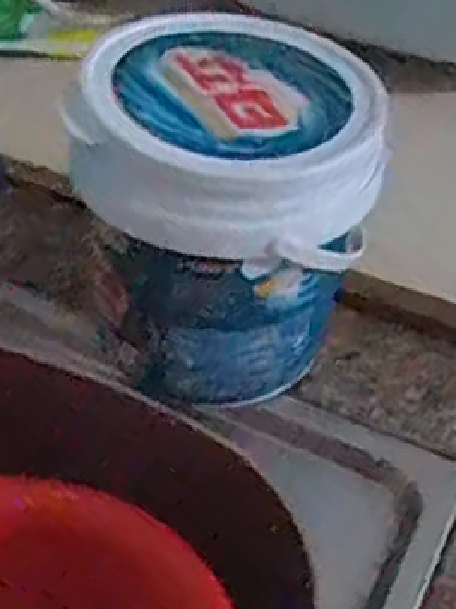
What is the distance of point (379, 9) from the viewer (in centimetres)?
67.3

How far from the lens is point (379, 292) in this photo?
558 mm

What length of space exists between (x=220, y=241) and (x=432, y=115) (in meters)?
0.381

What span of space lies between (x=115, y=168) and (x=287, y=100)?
0.090m

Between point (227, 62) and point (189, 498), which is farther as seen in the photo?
point (189, 498)

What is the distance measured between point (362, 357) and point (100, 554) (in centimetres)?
17.5

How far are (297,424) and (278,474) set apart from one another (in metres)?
0.027

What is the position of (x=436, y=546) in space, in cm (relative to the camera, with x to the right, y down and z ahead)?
(9.7, 11.4, 46.5)

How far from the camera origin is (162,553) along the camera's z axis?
495mm

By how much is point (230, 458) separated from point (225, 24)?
0.717 ft

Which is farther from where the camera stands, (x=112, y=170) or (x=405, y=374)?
(x=405, y=374)

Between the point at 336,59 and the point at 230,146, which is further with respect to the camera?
the point at 336,59

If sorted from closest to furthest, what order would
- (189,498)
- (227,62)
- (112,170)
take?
(112,170), (227,62), (189,498)

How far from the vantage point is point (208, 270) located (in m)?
0.435

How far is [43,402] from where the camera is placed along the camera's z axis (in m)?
0.547

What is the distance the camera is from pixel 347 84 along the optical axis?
455mm

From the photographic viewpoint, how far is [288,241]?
1.368 feet

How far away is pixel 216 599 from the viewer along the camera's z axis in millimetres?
476

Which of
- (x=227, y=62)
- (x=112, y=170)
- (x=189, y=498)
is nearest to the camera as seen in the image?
(x=112, y=170)

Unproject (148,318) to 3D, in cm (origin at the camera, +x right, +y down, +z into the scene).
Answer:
(-3.8, 0.7, 46.9)

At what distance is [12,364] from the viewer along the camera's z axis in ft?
1.795

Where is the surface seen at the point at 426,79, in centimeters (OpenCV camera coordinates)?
(13.7, -15.6, 70.0)

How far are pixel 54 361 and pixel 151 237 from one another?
0.153 metres
